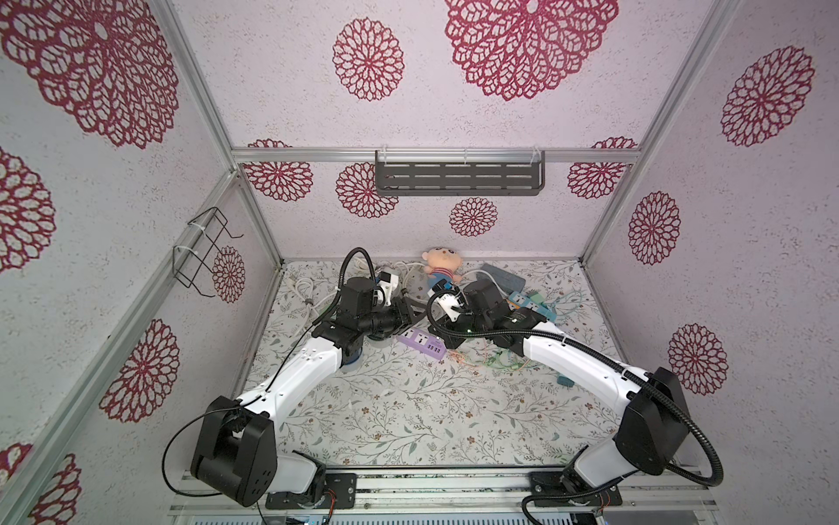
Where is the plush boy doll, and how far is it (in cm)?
(445, 260), 112.6 cm
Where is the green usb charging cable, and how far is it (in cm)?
(492, 362), 96.5 cm
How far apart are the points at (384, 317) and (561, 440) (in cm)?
56.1
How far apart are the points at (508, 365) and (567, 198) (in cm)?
59.4
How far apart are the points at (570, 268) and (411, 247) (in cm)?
60.2
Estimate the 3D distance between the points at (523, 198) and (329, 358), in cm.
84.8
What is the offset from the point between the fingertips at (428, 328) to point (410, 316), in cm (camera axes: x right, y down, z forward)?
-4.1, -3.7, -9.1
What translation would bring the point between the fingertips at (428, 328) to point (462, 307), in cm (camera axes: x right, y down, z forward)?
7.3, -5.6, -9.1
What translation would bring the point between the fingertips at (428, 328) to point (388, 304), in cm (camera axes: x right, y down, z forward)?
-9.1, -6.3, -7.8
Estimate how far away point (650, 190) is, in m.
0.943
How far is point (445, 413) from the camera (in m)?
0.876
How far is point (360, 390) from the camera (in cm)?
91.8
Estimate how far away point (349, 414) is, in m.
0.873
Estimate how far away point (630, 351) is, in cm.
103.8
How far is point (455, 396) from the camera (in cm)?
90.6
